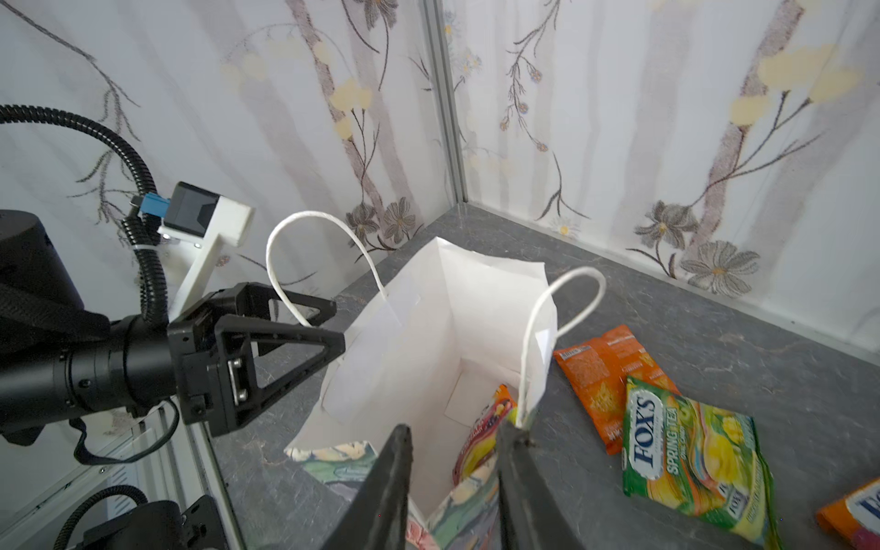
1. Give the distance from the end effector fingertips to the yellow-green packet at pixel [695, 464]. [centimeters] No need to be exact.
around 41 centimetres
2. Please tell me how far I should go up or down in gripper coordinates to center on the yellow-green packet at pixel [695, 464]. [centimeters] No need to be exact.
down 26 centimetres
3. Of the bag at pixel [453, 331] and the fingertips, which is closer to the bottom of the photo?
the fingertips
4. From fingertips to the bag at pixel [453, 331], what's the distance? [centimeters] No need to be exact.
around 32 centimetres
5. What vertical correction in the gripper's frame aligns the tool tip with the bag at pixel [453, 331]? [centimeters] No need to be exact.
down 18 centimetres
